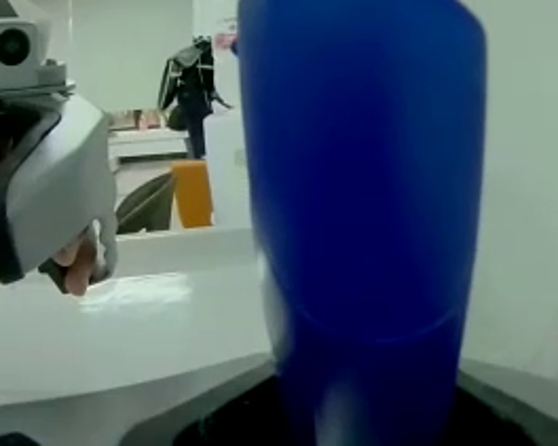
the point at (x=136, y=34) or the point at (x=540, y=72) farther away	The point at (x=136, y=34)
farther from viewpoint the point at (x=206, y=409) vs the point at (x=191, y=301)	The point at (x=191, y=301)
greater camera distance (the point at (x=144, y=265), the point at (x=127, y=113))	The point at (x=127, y=113)
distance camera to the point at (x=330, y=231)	0.06 m
